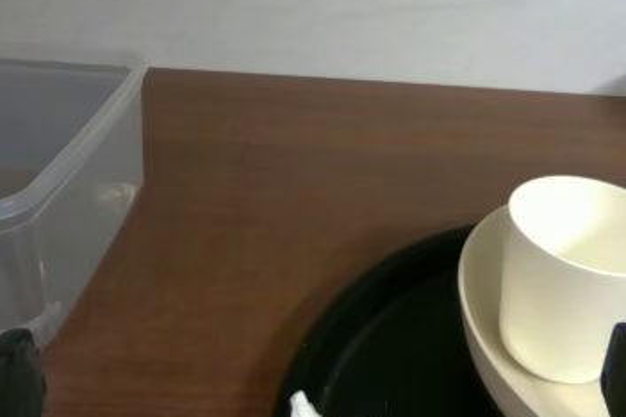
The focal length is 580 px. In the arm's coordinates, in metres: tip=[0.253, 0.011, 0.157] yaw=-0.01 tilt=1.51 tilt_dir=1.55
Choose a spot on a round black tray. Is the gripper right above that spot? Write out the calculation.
Round black tray: at (384, 373)
Going straight down, the gripper lands: below the picture
Error right in the picture ≈ 0.040 m
Error up in the picture ≈ 0.131 m
Picture right, in the arm's axes = (cos(yaw), sin(yaw)) = (cos(-0.01), sin(-0.01)) = (1.000, -0.010)
Picture up, in the arm's axes = (-sin(yaw), cos(yaw)) = (0.010, 1.000)
Move = error right × picture right + error up × picture up = 0.040 × (1.000, -0.010) + 0.131 × (0.010, 1.000) = (0.041, 0.131) m
New position = tip + move = (0.253, 0.011) + (0.041, 0.131) = (0.294, 0.142) m
Length of the move = √(0.041² + 0.131²) = 0.137 m
Lined up (within 0.02 m)? 0.137 ≥ 0.02, so no
